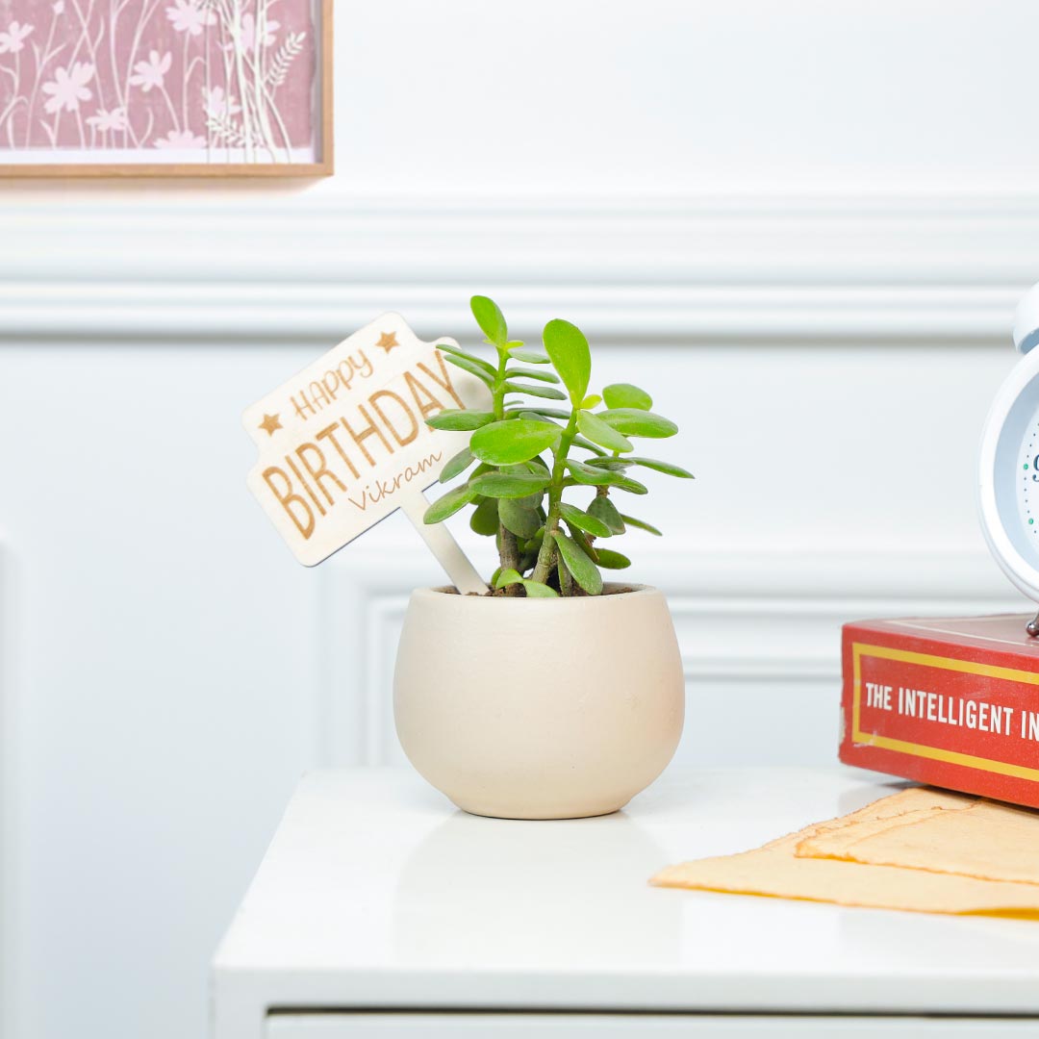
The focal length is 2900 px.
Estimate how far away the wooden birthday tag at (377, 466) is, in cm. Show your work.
Opposite edges: (246, 412), (487, 590)
Real size ≈ 9.6 cm
Size in the image = √((487 - 246)² + (590 - 412)²) = 300 px
Distance from the camera = focal length · real size / size in the image = 2900 · 9.6 / 300 = 92.8 cm
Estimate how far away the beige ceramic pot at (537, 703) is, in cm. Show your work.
Opposite edges: (393, 703), (684, 703)
Real size ≈ 8.9 cm
Size in the image = 684 - 393 = 291 px
Distance from the camera = focal length · real size / size in the image = 2900 · 8.9 / 291 = 88.7 cm
